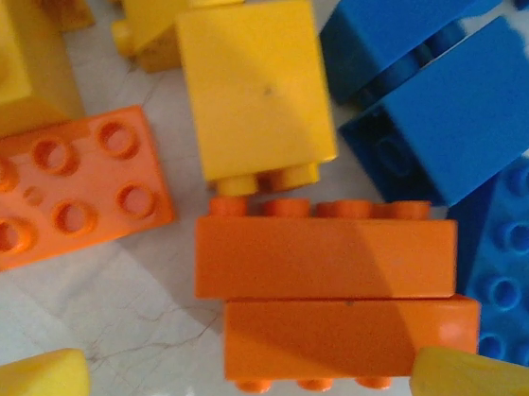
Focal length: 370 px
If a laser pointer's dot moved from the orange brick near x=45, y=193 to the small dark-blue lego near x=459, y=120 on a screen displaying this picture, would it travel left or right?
Right.
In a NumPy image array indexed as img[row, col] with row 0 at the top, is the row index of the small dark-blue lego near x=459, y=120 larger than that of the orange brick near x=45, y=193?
No.
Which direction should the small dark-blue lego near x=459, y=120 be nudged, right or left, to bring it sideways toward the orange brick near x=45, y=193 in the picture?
Left.
